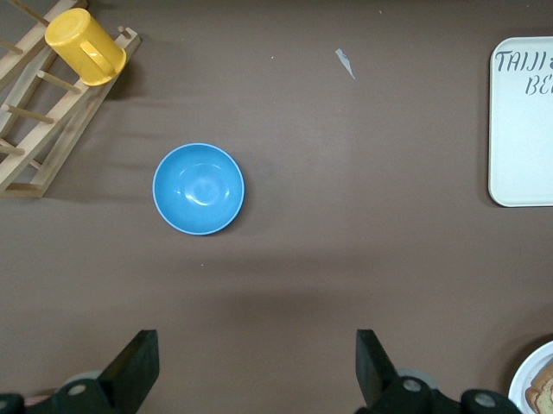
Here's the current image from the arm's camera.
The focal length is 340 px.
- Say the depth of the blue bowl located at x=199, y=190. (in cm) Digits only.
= 53.2
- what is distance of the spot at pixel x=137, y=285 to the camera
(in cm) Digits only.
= 55.4
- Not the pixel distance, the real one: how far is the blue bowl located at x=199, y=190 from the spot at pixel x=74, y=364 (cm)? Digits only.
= 36.9
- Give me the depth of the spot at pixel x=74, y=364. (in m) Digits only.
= 0.564
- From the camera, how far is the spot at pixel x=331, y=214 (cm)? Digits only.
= 54.5
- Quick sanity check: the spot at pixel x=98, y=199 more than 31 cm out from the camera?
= yes
